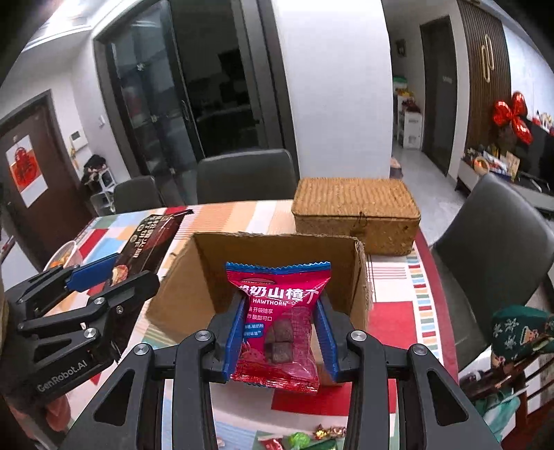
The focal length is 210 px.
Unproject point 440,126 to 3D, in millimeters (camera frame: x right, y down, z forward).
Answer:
(2203, -1537, 1999)

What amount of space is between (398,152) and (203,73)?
274.4 centimetres

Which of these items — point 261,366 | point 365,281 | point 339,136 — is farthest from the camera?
point 339,136

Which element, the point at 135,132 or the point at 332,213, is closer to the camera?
the point at 332,213

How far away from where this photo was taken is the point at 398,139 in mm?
2919

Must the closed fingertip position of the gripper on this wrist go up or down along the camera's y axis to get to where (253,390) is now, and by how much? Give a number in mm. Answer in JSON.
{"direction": "down", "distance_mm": 185}

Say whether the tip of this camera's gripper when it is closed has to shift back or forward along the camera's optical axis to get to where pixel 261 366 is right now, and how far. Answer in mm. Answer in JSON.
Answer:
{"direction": "back", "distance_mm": 33}

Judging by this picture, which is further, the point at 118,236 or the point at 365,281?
the point at 118,236

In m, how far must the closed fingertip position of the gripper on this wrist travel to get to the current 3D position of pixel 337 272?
0.17

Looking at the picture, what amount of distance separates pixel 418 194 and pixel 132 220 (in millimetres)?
2311

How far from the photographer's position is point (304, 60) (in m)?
0.86

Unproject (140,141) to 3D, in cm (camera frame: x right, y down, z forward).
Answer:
(-126.5, -88.0, 147.2)

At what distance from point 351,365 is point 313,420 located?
24.7cm

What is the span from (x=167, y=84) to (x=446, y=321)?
1.91 metres

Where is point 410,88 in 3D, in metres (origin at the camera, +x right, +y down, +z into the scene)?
(2.184, -2.527, 2.418)

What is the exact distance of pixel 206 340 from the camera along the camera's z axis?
0.07m

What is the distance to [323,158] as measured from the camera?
1.26 meters

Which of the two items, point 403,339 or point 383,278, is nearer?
point 403,339

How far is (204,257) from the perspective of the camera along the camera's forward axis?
322 millimetres

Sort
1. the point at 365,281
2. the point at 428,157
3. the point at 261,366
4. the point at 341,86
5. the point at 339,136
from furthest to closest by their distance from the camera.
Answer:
the point at 428,157
the point at 339,136
the point at 341,86
the point at 365,281
the point at 261,366

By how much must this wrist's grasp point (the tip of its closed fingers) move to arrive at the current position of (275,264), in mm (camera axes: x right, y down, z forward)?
(-7, 0, 170)

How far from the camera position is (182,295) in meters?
0.27

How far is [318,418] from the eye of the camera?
20.8cm

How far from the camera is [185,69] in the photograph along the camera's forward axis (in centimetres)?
114.4

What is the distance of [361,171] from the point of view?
126.9cm

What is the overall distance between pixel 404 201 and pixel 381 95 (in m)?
0.96

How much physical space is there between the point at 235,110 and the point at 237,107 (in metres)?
0.03
